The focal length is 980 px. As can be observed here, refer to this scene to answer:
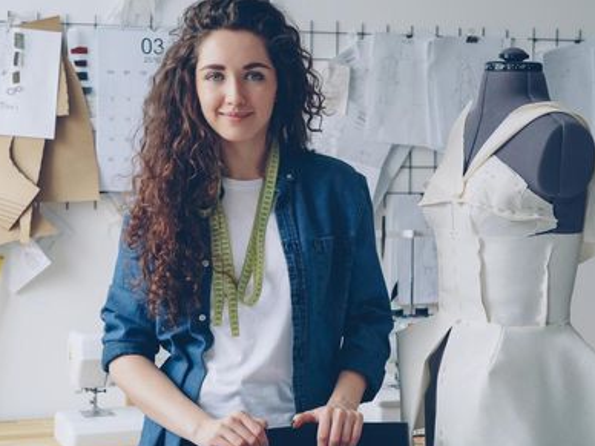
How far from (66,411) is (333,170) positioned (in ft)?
3.85

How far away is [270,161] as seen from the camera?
54.5 inches

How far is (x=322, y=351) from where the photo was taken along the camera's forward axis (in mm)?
1352

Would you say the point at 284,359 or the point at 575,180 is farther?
the point at 575,180

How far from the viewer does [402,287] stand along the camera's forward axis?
2574 mm

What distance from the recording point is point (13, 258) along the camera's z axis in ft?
7.87

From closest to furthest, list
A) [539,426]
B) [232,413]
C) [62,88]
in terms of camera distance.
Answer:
[232,413], [539,426], [62,88]

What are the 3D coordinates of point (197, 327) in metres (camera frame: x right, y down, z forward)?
(-0.14, 0.14, 1.33)

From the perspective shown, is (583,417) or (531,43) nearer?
(583,417)

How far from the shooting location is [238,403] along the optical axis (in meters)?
1.31

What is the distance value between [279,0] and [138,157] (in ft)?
3.87

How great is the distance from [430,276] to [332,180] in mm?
1259

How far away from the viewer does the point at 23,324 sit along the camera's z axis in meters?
2.44

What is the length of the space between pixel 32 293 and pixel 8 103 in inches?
18.3

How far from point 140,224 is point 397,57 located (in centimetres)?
137

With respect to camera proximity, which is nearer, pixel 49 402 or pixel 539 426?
pixel 539 426

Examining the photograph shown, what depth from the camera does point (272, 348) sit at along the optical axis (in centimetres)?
132

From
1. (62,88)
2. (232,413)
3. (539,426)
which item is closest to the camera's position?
(232,413)

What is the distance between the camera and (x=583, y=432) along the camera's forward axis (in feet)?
5.54

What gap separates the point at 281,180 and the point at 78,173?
1.14 meters

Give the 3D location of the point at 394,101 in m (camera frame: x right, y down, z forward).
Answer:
(0.26, -0.32, 2.57)

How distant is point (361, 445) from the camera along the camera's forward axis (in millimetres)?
1222

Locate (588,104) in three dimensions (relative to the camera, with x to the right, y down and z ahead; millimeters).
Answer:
(802, -326, 2667)
